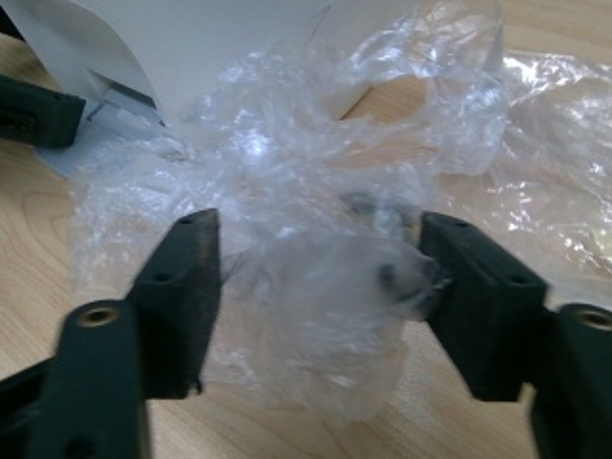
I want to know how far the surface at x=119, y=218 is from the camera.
15.0 cm
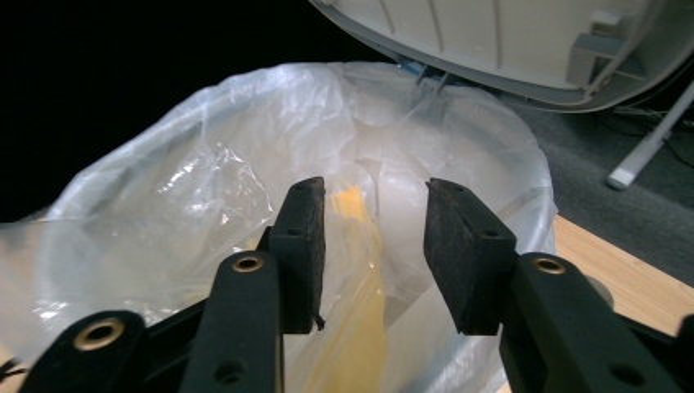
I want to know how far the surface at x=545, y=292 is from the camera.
6.4 cm
